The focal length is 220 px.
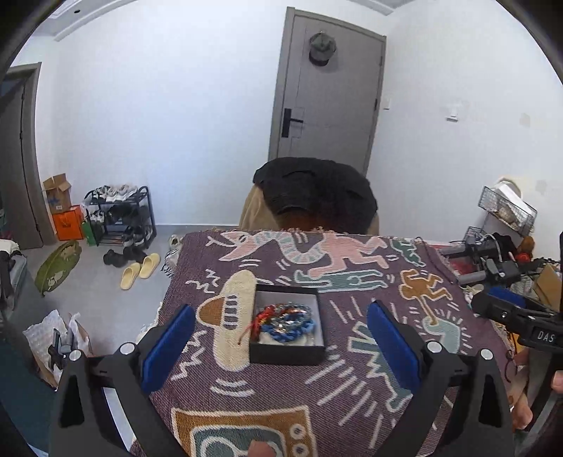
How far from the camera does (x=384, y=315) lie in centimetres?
9.6

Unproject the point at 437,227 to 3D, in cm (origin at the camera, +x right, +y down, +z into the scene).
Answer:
(90.0, -7.6, 101.6)

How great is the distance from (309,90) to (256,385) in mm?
1772

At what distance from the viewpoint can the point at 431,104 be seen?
90.3cm

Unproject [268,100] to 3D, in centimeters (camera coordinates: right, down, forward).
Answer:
(-9.8, -105.5, 138.1)

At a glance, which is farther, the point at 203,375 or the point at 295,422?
the point at 203,375

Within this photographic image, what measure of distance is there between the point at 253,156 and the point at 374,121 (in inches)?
43.17

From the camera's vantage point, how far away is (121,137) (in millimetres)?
1281

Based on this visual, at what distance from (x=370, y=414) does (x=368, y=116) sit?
194.9cm

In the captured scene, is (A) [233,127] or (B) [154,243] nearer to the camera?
(A) [233,127]

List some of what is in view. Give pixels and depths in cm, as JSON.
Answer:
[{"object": "patterned blanket", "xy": [352, 368], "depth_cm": 28.3}, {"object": "black jewelry box", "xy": [287, 324], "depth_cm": 30.6}]

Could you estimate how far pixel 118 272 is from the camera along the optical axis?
131.1cm

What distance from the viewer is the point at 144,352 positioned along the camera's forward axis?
0.066 m

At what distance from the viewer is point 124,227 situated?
1.576m

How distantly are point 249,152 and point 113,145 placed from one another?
48.50 inches

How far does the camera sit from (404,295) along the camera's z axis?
43.4 centimetres

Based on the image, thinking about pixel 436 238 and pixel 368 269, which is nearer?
pixel 368 269

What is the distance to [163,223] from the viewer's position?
180.0 centimetres
